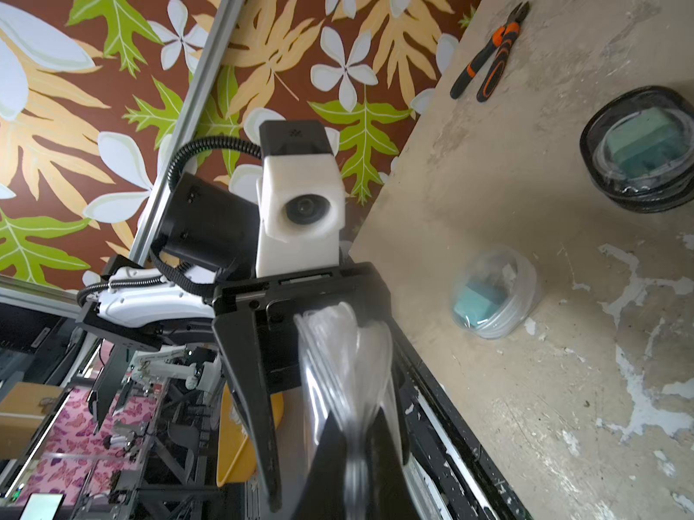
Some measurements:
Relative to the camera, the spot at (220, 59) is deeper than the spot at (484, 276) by 19 centimeters.
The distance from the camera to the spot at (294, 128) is 14 centimeters.
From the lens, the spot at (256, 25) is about 54 centimeters away.
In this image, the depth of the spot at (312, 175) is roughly 12 centimeters.
